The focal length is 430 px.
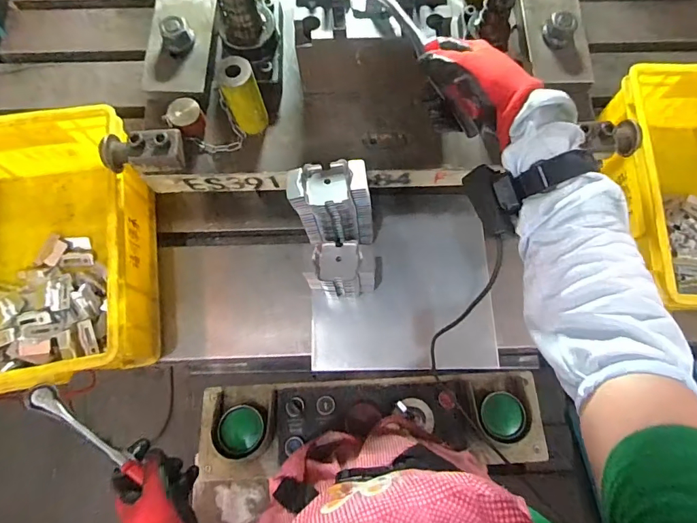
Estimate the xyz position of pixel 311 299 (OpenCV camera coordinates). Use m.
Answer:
(-0.053, 0.056, 0.639)

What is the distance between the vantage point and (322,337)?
24.32 inches

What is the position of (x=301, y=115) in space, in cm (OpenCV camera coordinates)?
(-6.0, -19.1, 56.9)

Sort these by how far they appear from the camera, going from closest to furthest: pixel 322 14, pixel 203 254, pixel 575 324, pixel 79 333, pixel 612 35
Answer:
pixel 575 324
pixel 322 14
pixel 79 333
pixel 203 254
pixel 612 35

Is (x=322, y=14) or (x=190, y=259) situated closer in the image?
(x=322, y=14)

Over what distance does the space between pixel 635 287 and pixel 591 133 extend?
27.5 cm

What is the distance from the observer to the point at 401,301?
634 mm

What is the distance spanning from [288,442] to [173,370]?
1.09 meters

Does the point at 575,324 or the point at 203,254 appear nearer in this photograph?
the point at 575,324

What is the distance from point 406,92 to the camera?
0.58 metres

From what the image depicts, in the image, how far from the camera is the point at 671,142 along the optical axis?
705 millimetres

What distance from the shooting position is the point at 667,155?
70.6 centimetres

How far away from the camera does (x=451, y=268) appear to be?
64.3 cm

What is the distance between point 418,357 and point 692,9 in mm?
842

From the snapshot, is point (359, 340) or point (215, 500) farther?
point (215, 500)

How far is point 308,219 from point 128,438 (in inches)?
56.19

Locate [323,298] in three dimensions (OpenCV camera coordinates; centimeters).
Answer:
(-3.5, 5.5, 63.7)

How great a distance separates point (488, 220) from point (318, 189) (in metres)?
0.20

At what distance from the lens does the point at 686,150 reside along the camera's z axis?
2.281ft

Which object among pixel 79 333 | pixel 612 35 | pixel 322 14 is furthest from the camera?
pixel 612 35

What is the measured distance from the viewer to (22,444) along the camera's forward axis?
1621mm

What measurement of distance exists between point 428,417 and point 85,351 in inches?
19.99

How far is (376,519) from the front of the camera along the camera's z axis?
0.967 ft
